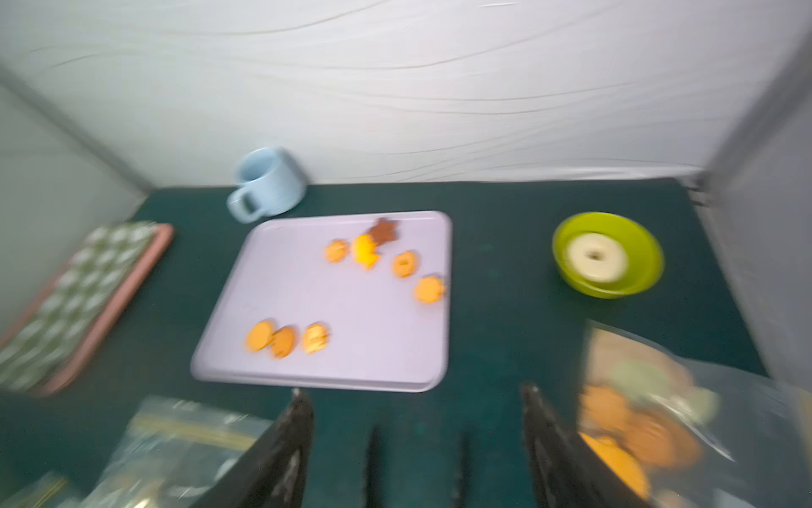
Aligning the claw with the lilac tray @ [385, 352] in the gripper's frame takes 0.046 meters left and 0.210 meters down.
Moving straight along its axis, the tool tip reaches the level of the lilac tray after 0.231 meters.
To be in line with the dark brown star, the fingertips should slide 0.063 meters left.
